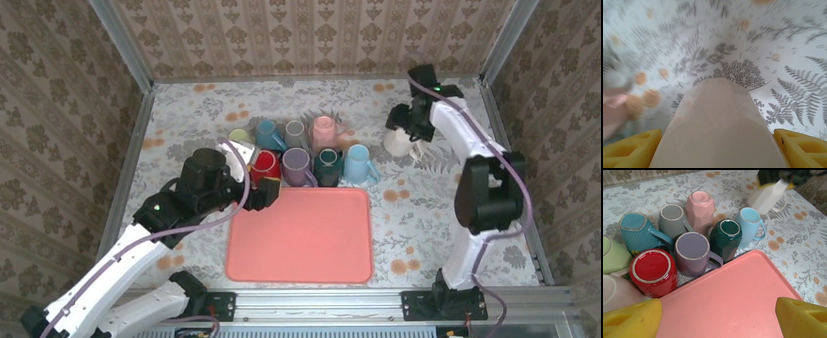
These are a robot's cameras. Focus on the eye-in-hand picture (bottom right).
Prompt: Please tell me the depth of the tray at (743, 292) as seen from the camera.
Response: 35.0 centimeters

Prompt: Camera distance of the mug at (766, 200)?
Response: 40.5 centimeters

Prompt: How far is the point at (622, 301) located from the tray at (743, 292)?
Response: 25.8 centimeters

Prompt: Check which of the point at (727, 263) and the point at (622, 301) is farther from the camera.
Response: The point at (727, 263)

